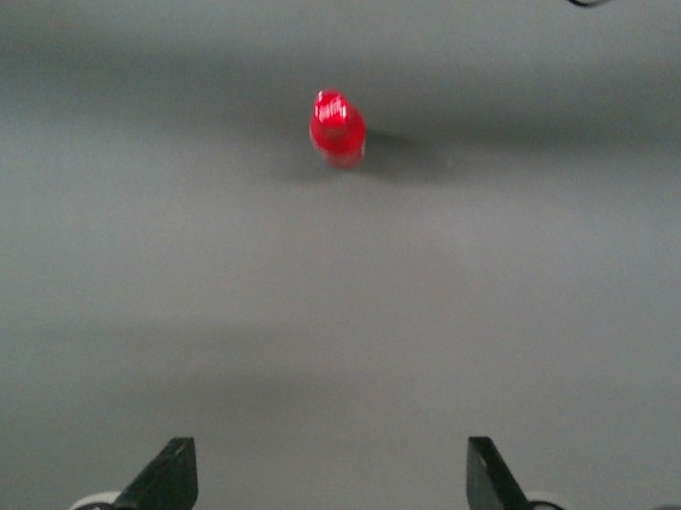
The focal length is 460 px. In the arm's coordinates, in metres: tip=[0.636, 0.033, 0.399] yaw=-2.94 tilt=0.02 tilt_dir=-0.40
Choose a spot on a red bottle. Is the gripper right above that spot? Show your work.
Red bottle: at (338, 126)
Going straight down, the gripper lands at: (355, 294)
Offset right in the image ≈ -0.009 m
Offset up in the image ≈ 0.168 m
Image right, in the arm's axes = (cos(yaw), sin(yaw)) = (cos(-2.94), sin(-2.94)) = (-0.980, -0.200)
Image up, in the arm's axes = (-sin(yaw), cos(yaw)) = (0.200, -0.980)
Move = offset right × image right + offset up × image up = -0.009 × (-0.980, -0.200) + 0.168 × (0.200, -0.980) = (0.042, -0.163) m
Goal = tip + move = (0.636, 0.033) + (0.042, -0.163) = (0.678, -0.130) m
Length of the move = √(0.042² + (-0.163)²) = 0.168 m
Lined up (within 0.02 m)? 0.168 ≥ 0.02, so no
